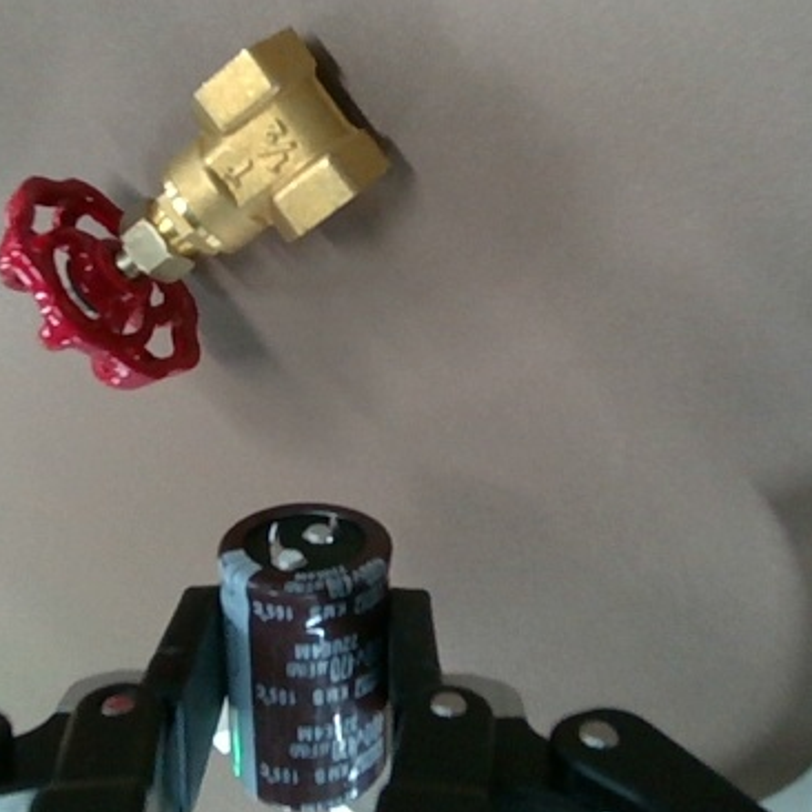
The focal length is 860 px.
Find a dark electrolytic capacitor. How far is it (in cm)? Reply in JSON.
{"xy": [302, 564], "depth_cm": 14.4}
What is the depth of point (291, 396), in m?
0.21
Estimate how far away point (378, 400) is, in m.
0.21
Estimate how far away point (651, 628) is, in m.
0.21
